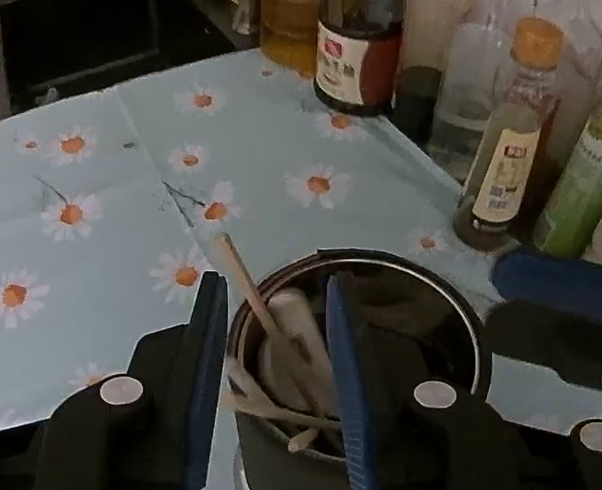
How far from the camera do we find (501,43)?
413 mm

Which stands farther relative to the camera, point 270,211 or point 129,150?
point 129,150

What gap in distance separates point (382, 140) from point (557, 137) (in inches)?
7.80

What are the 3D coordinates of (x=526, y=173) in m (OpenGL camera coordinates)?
(0.179, 0.051, -0.405)

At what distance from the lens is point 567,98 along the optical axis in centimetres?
37.0

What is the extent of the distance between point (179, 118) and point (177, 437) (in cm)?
53.7

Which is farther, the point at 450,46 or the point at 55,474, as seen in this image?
the point at 450,46

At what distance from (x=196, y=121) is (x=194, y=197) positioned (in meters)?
0.116

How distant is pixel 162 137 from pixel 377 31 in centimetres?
24.7

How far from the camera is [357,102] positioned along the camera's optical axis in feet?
1.860

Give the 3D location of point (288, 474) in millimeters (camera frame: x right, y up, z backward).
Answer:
(-4, -94, -211)

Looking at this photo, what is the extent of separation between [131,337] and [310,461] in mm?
246

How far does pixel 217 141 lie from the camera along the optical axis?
0.551 metres

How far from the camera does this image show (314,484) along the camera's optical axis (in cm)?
20.7

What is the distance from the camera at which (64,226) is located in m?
0.467

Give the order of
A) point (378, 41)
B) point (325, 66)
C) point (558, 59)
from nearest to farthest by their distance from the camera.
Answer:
1. point (558, 59)
2. point (378, 41)
3. point (325, 66)

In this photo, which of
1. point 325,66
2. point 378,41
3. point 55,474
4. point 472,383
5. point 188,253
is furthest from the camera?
point 325,66

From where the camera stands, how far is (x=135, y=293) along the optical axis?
0.424 metres

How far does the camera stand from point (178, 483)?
71 mm

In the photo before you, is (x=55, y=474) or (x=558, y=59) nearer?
(x=55, y=474)

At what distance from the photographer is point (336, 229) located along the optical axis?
0.476m

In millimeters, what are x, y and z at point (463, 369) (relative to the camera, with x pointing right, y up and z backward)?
(69, -55, -225)

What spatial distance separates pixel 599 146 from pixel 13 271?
19.04 inches
